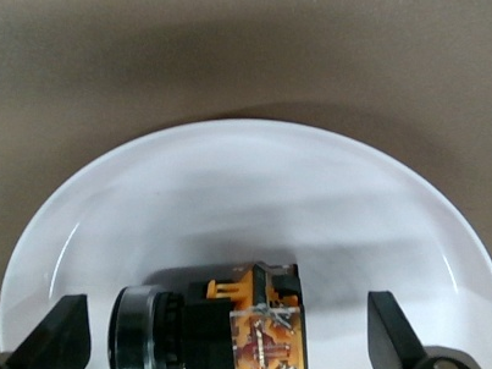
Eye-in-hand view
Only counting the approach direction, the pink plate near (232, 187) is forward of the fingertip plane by 0.014 m.
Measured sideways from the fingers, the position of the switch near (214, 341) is 0.004 m to the left.
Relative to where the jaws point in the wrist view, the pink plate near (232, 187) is 0.037 m up.
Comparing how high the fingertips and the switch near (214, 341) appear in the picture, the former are higher.
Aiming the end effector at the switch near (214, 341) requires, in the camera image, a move down.
